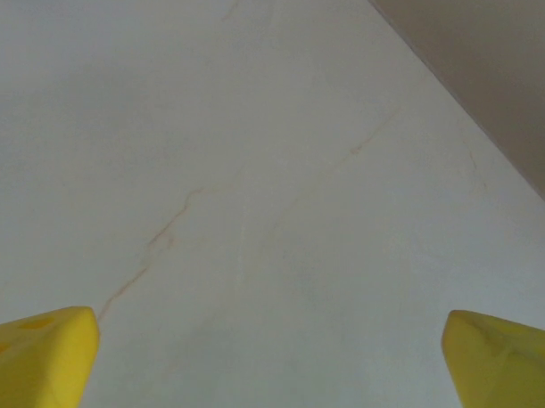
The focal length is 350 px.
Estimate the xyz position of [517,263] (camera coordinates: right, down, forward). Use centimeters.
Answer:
(13.4, 3.2, 19.2)

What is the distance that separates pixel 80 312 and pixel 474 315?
0.322ft

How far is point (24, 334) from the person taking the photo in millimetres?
74

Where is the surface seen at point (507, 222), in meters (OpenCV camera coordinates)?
(0.134, 0.010, 0.201)

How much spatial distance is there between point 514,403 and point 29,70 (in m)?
0.24

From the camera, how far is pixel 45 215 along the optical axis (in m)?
0.15

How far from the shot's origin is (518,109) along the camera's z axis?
0.25 m

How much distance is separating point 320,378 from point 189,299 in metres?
0.07

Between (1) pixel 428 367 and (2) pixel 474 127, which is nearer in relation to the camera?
(1) pixel 428 367

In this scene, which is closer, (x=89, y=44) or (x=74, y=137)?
(x=74, y=137)

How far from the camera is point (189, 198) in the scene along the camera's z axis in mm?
171

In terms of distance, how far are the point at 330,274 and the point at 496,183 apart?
0.406ft

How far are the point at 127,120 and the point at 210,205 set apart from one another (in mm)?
64

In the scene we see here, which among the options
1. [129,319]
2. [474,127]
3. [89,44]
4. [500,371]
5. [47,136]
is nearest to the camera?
[500,371]

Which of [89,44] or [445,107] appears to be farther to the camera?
[445,107]

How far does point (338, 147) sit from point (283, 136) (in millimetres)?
32

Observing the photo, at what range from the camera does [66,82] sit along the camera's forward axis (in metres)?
0.18

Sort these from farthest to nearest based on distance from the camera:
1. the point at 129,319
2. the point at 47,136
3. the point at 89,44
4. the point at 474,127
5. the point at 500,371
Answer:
the point at 474,127 → the point at 89,44 → the point at 47,136 → the point at 129,319 → the point at 500,371

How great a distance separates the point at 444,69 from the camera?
0.28 m

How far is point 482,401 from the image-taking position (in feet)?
0.26

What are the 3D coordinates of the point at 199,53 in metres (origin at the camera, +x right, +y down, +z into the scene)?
(-0.044, -0.091, 0.208)

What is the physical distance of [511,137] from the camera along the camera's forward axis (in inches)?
10.14

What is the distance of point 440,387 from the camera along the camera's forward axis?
0.16 m
